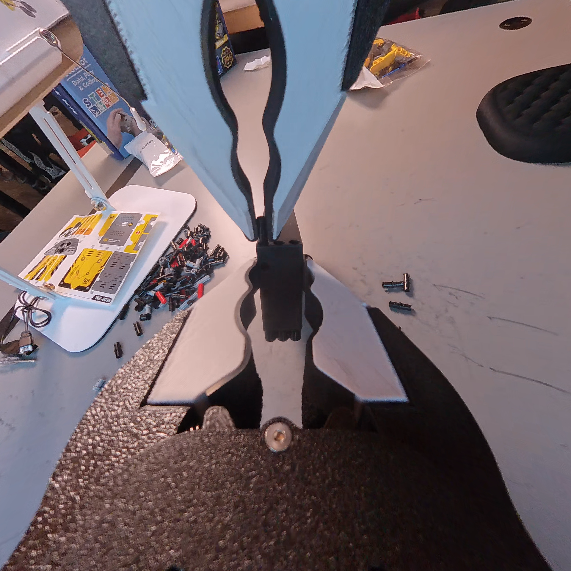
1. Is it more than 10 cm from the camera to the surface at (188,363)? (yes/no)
No.
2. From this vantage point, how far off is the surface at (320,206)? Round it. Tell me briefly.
26 cm, roughly.
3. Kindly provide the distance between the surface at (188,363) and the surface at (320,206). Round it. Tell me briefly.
That's roughly 23 cm.
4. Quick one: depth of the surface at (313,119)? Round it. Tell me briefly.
Roughly 8 cm.
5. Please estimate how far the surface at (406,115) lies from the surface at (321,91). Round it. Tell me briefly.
About 31 cm, straight-line.
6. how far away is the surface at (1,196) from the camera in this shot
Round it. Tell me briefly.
Roughly 137 cm from the viewpoint.
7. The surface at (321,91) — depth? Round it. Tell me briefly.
7 cm.
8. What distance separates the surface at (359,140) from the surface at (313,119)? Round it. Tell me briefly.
Roughly 27 cm.
